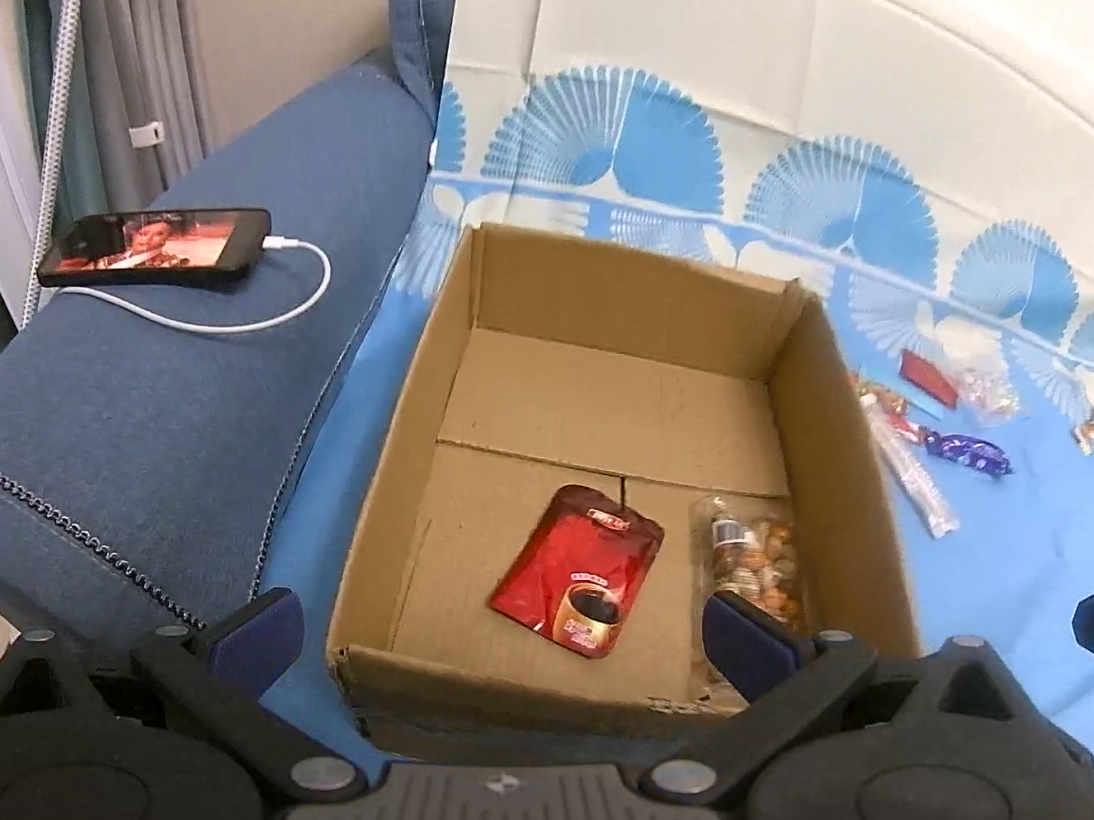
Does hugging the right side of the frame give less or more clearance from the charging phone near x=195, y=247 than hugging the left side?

More.

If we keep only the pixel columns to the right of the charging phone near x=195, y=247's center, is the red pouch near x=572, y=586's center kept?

Yes.

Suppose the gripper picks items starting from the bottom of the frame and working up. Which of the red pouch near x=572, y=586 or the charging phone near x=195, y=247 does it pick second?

The charging phone.

